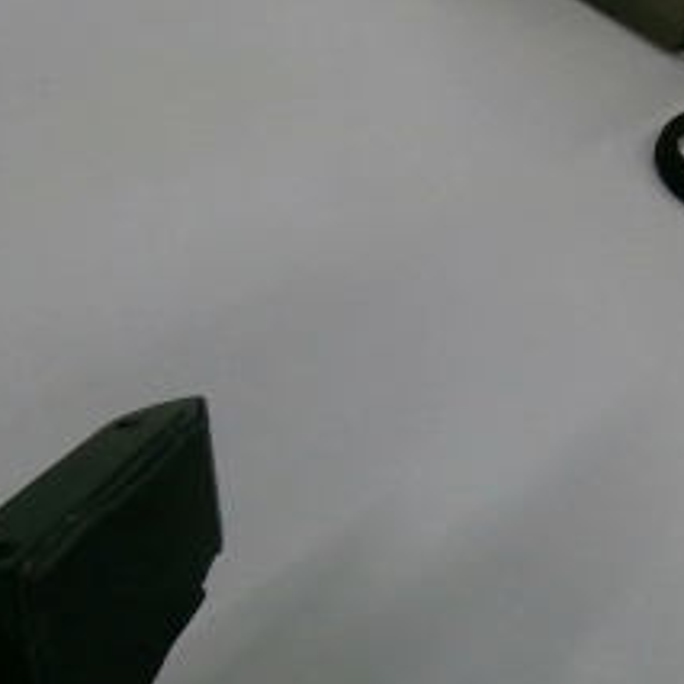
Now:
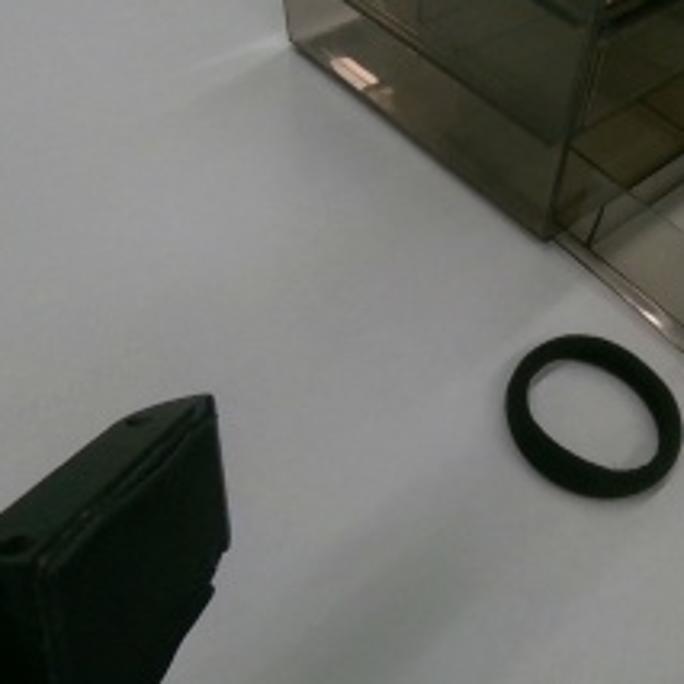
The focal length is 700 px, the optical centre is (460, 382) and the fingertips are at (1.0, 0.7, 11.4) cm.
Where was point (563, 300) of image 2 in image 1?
out of view
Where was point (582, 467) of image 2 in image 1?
out of view
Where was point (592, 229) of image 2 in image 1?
out of view
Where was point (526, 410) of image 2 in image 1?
[676, 150]
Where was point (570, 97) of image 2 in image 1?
out of view
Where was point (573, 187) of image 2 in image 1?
out of view
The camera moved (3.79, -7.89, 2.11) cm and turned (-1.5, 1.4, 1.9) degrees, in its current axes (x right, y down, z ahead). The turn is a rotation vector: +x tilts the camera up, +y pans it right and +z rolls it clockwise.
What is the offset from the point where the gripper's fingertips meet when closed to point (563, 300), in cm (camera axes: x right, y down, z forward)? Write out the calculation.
In image 1: out of view, so can't triangulate
Estimated depth ≈ 20.5 cm
Right of the camera = (x − centre x) × depth / focal length = (563 − 460) × 20.5 / 700 = 3.0 cm
Down from the camera = (y − centre y) × depth / focal length = (300 − 382) × 20.5 / 700 = -2.4 cm
From the fingertips = (right, down, depth) − fingertips = (3.0, -2.4, 20.5) − (1.0, 0.7, 11.4) = (2.0, -3.1, 9.1) cm
Is that point where the fingertips would close? no
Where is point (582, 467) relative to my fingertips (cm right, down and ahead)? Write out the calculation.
In image 1: out of view, so can't triangulate
Estimated depth ≈ 16.8 cm
Right of the camera = (x − centre x) × depth / focal length = (582 − 460) × 16.8 / 700 = 2.9 cm
Down from the camera = (y − centre y) × depth / focal length = (467 − 382) × 16.8 / 700 = 2.0 cm
From the fingertips = (right, down, depth) − fingertips = (2.9, 2.0, 16.8) − (1.0, 0.7, 11.4) = (1.9, 1.3, 5.4) cm
Is that point where the fingertips would close? no
